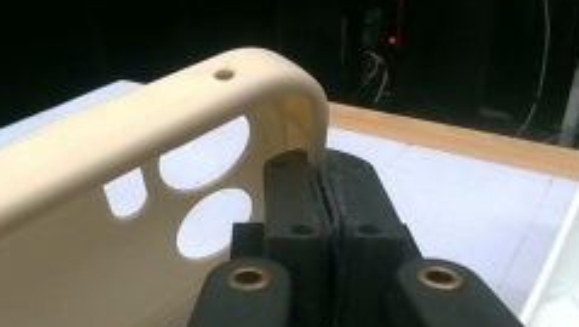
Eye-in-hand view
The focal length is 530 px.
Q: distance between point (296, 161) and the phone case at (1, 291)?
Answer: about 6.5 centimeters
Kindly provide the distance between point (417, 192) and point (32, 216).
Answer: about 36.1 centimeters
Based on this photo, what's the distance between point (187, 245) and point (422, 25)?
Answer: about 179.5 centimeters
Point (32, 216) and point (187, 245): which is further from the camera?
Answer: point (187, 245)
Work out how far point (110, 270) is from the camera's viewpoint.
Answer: about 12.8 centimeters
